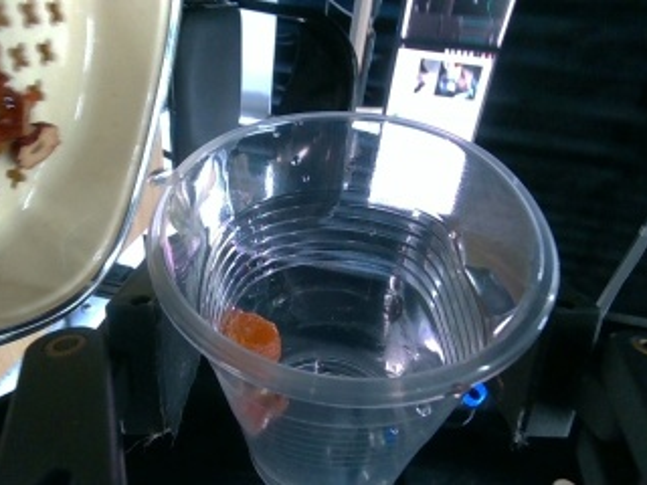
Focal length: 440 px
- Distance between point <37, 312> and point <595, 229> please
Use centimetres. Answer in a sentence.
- A straight line from point <37, 312> to point <595, 229> would be 284.5 cm long.
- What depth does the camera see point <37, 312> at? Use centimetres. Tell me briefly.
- Point <37, 312> is at a depth of 10.5 cm.
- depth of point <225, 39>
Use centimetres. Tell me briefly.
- Looking through the camera, point <225, 39> is about 99.2 cm away.
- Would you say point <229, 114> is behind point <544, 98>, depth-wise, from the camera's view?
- no
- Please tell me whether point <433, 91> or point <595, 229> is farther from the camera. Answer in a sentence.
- Looking at point <433, 91> and point <595, 229>, the one further back is point <595, 229>.
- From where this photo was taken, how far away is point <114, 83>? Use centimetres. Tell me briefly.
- By my estimate, point <114, 83> is 13.9 cm from the camera.
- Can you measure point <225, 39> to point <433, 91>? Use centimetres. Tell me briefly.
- The 3D distance between point <225, 39> and point <433, 91> comes to 121.5 cm.
